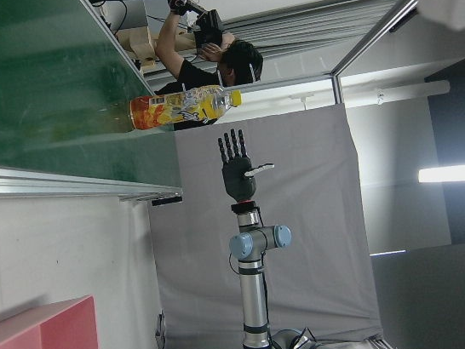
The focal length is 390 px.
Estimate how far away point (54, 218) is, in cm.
82.3
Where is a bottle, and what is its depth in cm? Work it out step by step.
Location: (167, 109)
Endpoints: (183, 91), (187, 119)
Size in pixels = √((187 - 183)² + (119 - 91)²) = 28 px
Real size ≈ 5.7 cm
Depth = focal length · real size / size in pixels = 390 · 5.7 / 28 = 79.4 cm
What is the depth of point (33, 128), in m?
0.35
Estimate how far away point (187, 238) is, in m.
1.74
